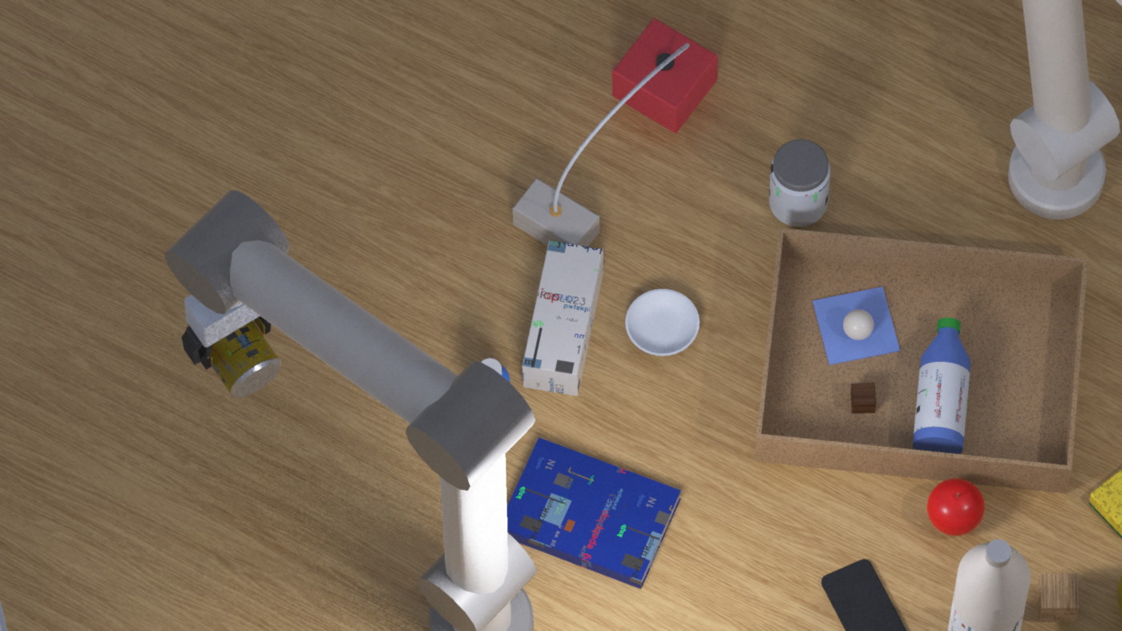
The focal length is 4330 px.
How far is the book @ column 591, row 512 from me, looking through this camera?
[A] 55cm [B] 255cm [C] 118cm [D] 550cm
[D] 550cm
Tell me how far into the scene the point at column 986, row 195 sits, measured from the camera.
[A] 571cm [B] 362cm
[A] 571cm
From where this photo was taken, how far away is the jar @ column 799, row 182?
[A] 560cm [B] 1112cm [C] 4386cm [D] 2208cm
[A] 560cm
